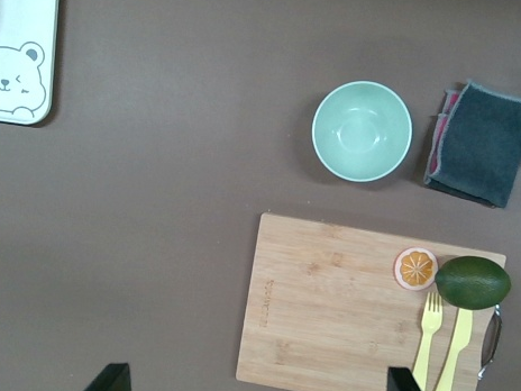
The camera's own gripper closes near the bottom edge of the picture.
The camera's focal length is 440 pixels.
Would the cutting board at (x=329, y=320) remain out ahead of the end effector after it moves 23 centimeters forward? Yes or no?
yes

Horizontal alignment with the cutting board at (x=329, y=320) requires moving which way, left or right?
right

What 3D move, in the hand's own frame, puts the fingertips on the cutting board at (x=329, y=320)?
6.6 centimeters to the right, then 12.7 centimeters down, then 41.2 centimeters forward

